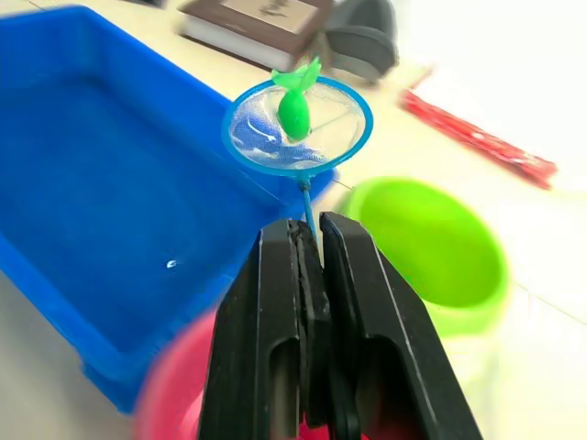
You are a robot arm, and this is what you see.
**Question:** What's the front-to-back distance from the green fish at <295, 109> to the spot at pixel <485, 229>, relative to the camera, in centimetres? Format: JSON
**Answer:** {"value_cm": 8.3}

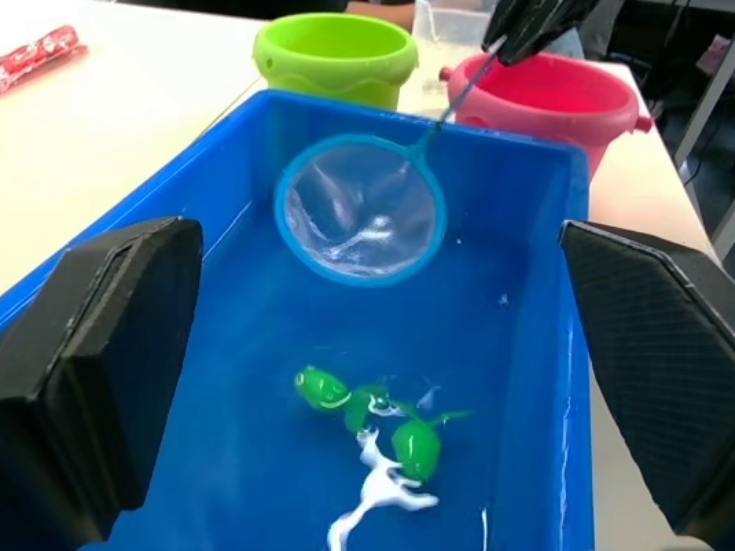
**Question:** What's the front-to-back distance from the spot at pixel <666, 253> to the spot at pixel <221, 250>, relative to the camera, in centimetres? Format: JSON
**Answer:** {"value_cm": 23.2}

